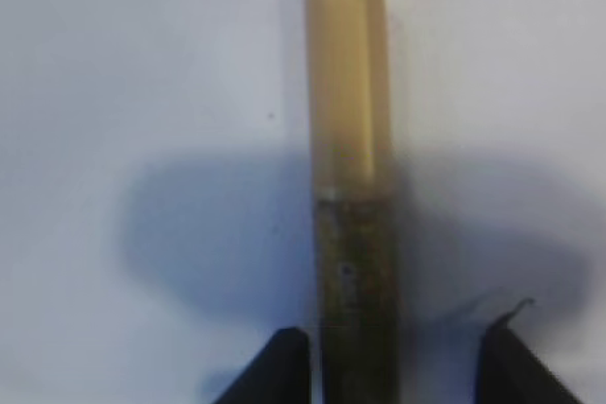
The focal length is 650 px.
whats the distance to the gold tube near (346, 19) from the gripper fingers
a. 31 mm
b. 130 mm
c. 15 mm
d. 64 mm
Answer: d. 64 mm
